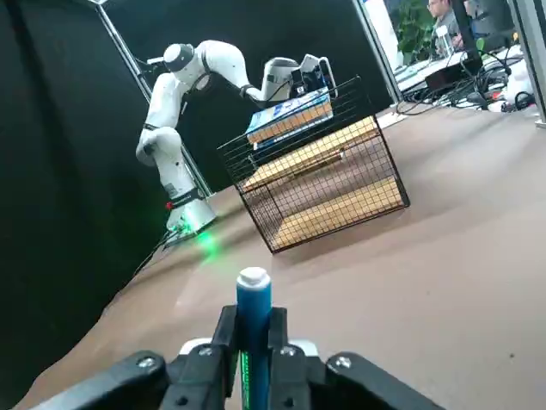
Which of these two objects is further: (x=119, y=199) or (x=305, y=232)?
(x=119, y=199)

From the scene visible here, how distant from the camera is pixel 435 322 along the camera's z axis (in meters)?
0.343

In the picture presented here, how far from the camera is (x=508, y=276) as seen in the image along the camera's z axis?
1.156 feet

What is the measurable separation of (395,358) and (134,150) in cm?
134.7

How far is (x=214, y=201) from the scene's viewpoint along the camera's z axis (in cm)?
173.7

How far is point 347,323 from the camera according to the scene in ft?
1.338

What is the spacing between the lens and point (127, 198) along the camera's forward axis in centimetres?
124.8

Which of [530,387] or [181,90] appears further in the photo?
[181,90]

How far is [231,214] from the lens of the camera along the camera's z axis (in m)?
1.286

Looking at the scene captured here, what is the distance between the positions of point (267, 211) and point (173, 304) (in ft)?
1.012

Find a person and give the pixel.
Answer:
(439, 14)

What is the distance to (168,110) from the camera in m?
1.234

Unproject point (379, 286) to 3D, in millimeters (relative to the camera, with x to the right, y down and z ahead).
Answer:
(142, 109, 443)

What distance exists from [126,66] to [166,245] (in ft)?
3.137

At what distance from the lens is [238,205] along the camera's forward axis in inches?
54.20

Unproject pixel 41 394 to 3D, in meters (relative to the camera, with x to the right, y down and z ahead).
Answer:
(-0.446, 0.366, 0.640)

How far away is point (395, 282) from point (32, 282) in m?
0.834

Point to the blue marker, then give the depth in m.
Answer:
(253, 339), 0.141 m

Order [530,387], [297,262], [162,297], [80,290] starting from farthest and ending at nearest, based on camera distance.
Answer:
[80,290], [162,297], [297,262], [530,387]
